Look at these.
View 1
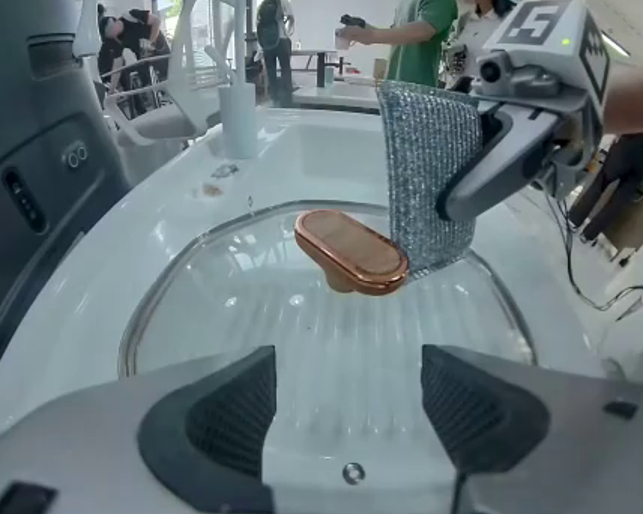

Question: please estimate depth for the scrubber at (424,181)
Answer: 125 mm.

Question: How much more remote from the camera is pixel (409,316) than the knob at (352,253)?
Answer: 74 mm.

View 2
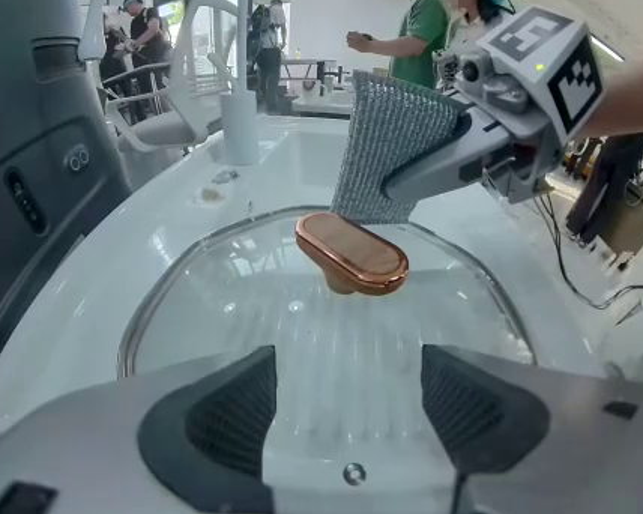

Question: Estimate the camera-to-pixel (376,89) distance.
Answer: 125 mm.

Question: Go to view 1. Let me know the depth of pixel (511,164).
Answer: 100 mm.

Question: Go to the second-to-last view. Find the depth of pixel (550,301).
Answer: 159 mm.

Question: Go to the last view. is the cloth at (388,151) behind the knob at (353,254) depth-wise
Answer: Yes.

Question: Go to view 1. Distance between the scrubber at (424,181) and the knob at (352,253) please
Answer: 66 mm.

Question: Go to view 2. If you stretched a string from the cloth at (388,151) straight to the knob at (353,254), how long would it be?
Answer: 93 mm.

